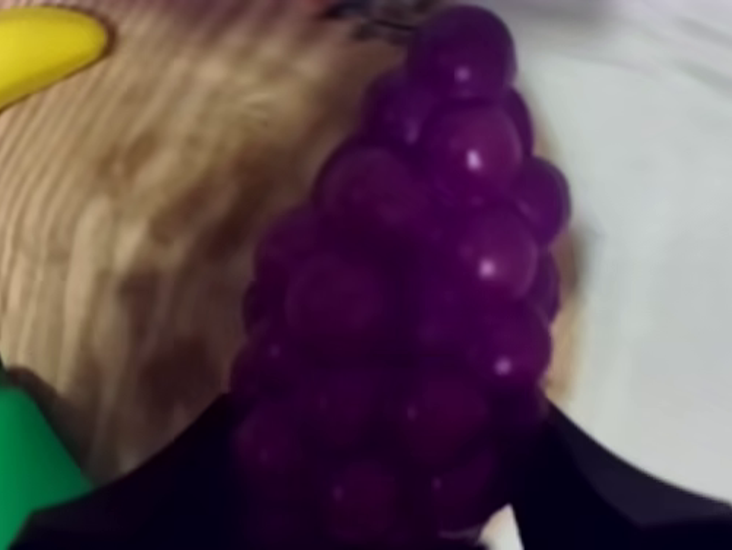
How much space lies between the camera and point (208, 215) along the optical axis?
17.0 centimetres

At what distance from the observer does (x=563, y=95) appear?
176 mm

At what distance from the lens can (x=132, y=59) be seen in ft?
0.500

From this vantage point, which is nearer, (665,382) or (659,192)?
(659,192)

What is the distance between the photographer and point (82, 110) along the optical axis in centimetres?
15.5

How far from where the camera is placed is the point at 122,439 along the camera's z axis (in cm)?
18.5

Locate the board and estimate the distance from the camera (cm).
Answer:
[142, 220], 16.7 cm

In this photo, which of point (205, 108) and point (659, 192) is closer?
point (205, 108)

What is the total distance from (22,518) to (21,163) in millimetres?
110

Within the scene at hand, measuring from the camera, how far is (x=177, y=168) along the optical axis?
165 millimetres

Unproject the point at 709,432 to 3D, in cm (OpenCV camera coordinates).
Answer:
(16.6, 7.7, 23.2)

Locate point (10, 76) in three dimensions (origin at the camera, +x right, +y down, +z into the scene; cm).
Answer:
(-9.8, -5.4, 12.7)

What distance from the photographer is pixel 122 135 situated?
159 millimetres

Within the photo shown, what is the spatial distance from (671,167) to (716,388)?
0.111 metres

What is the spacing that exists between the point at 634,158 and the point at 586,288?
5.1 cm

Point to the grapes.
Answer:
(420,293)

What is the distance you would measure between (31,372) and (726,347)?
0.285 metres

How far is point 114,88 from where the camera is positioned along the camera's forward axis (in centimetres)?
15.4
